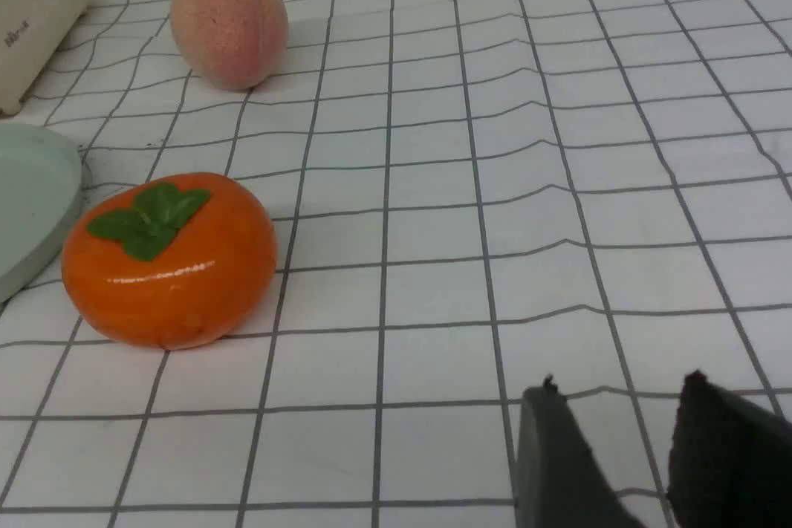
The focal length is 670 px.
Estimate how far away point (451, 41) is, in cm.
46.1
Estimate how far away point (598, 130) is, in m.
0.36
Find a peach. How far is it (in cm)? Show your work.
Pixel: (230, 25)
Opposite edges: (175, 41), (286, 41)
Size in pixels = 286 - 175 = 111 px
Physical size ≈ 6.9 cm
Distance from the camera = focal length · physical size / size in pixels = 670 · 6.9 / 111 = 41.6 cm
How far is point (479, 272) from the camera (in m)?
0.30
